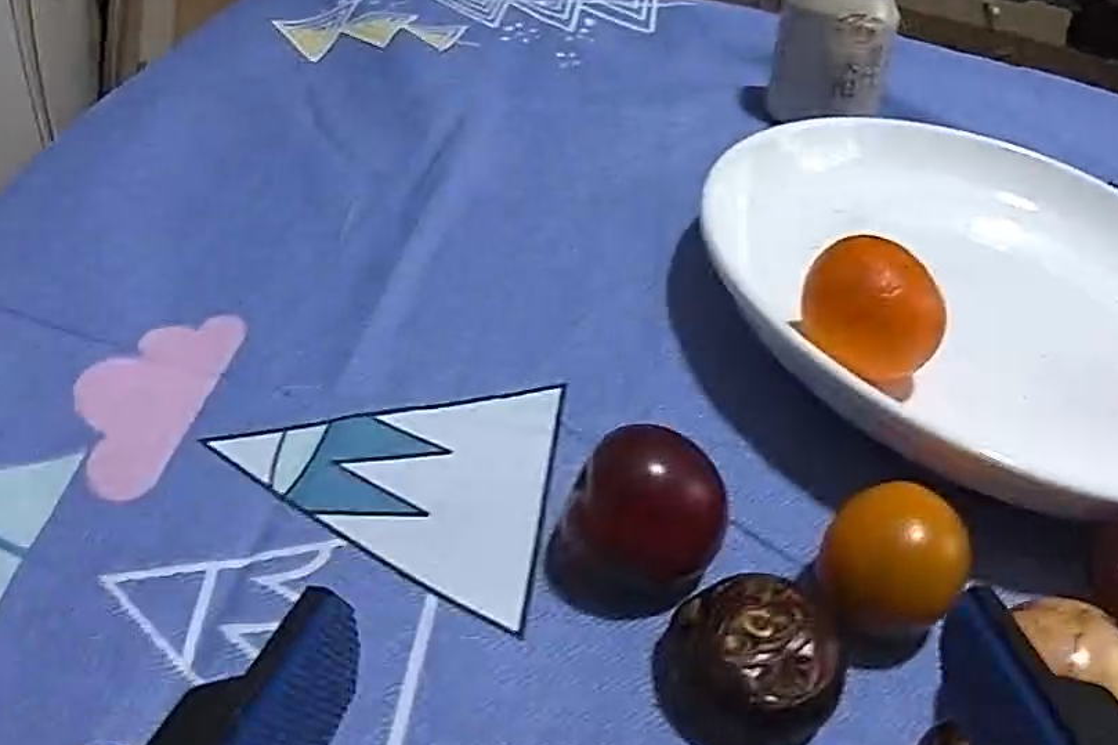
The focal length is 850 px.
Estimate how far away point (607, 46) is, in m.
0.522
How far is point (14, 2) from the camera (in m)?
1.002
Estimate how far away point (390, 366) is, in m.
0.265
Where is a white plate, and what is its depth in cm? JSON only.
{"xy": [1070, 286], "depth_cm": 34.9}
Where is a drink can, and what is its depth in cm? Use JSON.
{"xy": [839, 18], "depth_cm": 40.6}
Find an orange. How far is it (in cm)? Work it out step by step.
Position in the image: (869, 306)
Endpoints: (811, 265), (935, 348)
Size in pixels = sqrt((935 - 811)**2 + (348 - 265)**2) = 149 px
Real size ~ 4.7 cm
Depth = focal length * real size / size in pixels = 850 * 4.7 / 149 = 26.8 cm
